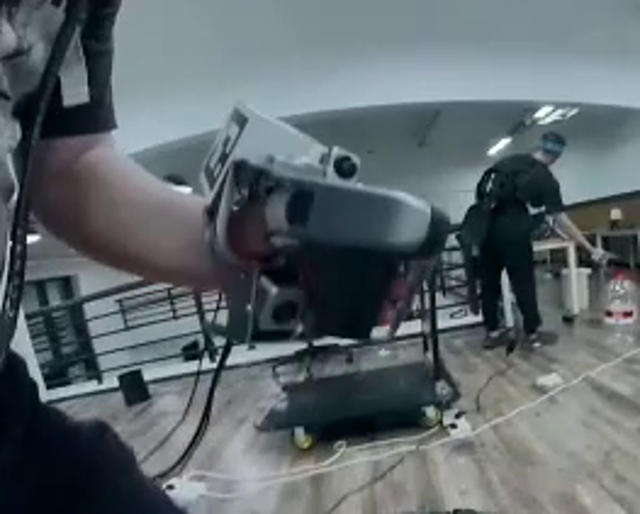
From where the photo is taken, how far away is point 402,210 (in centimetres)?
16.4

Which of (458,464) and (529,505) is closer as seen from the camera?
(529,505)

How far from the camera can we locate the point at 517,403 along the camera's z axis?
4.817 feet

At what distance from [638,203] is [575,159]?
134.6 centimetres

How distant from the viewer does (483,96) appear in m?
3.027

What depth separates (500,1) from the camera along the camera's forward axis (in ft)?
9.715

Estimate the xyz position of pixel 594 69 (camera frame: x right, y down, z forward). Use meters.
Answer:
(2.447, -1.988, 2.832)

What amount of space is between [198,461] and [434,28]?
363.9 cm

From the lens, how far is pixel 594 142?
4.086 meters

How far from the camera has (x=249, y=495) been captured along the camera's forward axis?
3.866 feet

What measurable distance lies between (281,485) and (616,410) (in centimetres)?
147.5

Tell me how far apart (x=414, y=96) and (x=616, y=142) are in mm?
3206

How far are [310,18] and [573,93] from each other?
8.109 feet

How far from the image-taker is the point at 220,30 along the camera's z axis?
10.974 feet

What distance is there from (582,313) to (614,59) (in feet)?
8.658

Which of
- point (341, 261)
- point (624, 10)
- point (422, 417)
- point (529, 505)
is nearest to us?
point (341, 261)

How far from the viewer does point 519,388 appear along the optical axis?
5.347ft

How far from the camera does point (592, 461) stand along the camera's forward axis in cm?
88.7

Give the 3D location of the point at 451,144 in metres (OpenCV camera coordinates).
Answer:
(1.614, -1.507, 4.611)

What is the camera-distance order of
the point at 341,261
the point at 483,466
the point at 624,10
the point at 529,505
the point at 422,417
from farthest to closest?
1. the point at 624,10
2. the point at 422,417
3. the point at 483,466
4. the point at 529,505
5. the point at 341,261

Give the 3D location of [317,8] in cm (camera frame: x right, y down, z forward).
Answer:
(-14.2, -220.8, 321.3)

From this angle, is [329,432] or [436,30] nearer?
[329,432]
